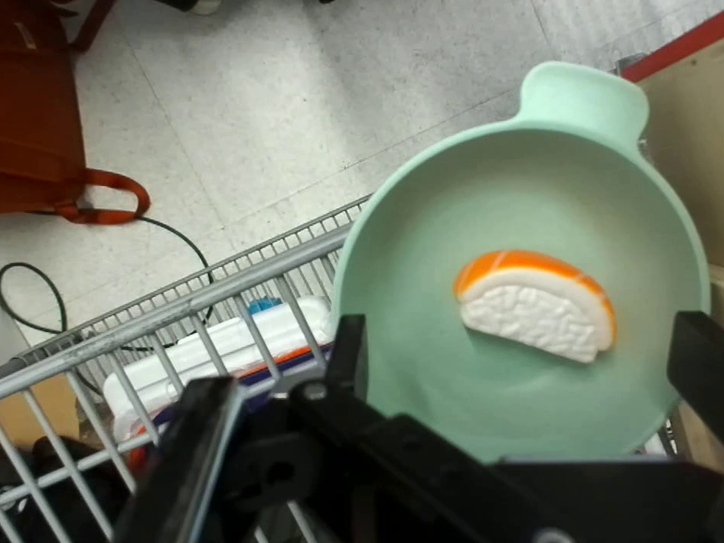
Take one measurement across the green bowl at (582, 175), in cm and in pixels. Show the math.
Actual size ≈ 11.6 cm
Edge pixels: (431, 147), (649, 439)
Size in the image = √((649 - 431)² + (439 - 147)²) = 364 px
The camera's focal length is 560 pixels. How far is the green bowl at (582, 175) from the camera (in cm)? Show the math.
Depth = focal length × actual size / size in the image = 560 × 11.6 / 364 = 17.8 cm
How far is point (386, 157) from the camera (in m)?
0.91
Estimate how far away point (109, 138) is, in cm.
90.3
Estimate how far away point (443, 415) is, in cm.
20.8
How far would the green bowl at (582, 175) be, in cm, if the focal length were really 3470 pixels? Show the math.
Depth = focal length × actual size / size in the image = 3470 × 11.6 / 364 = 110.6 cm
